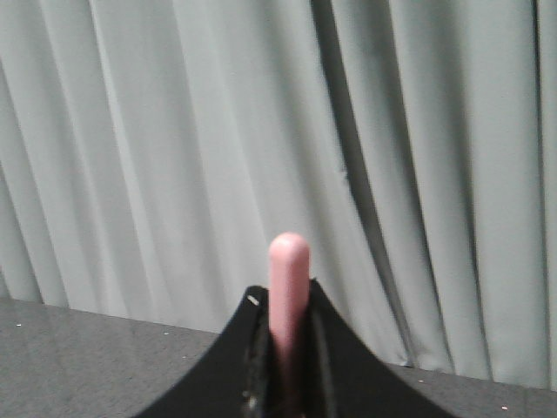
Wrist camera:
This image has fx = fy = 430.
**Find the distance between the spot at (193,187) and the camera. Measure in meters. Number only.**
0.769

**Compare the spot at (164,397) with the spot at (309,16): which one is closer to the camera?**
spot at (164,397)

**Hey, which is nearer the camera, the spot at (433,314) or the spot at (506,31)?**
spot at (506,31)

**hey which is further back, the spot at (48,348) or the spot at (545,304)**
spot at (48,348)

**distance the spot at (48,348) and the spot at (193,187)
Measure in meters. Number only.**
0.464

